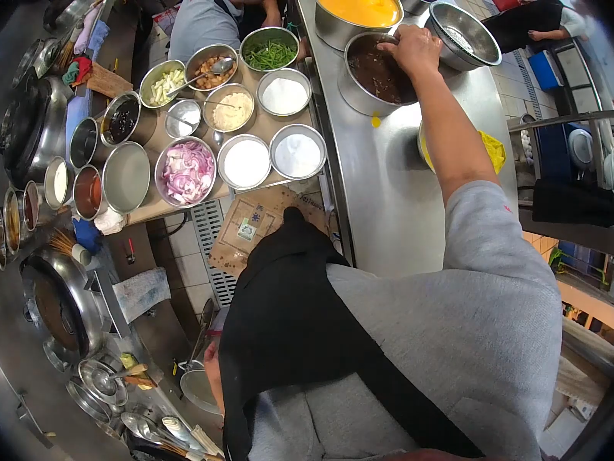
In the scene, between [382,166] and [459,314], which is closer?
[459,314]

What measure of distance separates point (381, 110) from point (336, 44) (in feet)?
0.64

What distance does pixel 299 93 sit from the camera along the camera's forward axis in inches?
19.27

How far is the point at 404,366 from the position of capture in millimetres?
156

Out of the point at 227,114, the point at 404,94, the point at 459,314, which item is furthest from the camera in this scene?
the point at 227,114

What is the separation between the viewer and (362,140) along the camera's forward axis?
1.607ft

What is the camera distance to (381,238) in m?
0.52

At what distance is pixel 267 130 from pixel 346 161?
0.701 feet

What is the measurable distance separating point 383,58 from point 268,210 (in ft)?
3.35

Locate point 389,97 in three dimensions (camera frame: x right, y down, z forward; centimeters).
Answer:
(18.3, -29.4, 44.0)

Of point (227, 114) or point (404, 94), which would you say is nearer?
point (404, 94)

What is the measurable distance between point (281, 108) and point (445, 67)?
0.47 metres

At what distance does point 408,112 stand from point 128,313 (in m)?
1.04

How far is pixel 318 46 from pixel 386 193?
39.0 cm

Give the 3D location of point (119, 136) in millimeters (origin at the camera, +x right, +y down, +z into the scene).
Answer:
(-496, -251, 442)

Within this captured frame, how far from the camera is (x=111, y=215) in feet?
1.60

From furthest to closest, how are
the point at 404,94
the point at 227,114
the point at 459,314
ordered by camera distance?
the point at 227,114
the point at 404,94
the point at 459,314

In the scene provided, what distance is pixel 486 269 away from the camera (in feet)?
0.57

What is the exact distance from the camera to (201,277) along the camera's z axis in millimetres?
1350

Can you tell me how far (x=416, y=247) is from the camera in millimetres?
517

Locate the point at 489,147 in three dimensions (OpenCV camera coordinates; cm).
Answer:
(50.0, -22.7, 47.3)

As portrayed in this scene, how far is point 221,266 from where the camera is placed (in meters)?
1.35
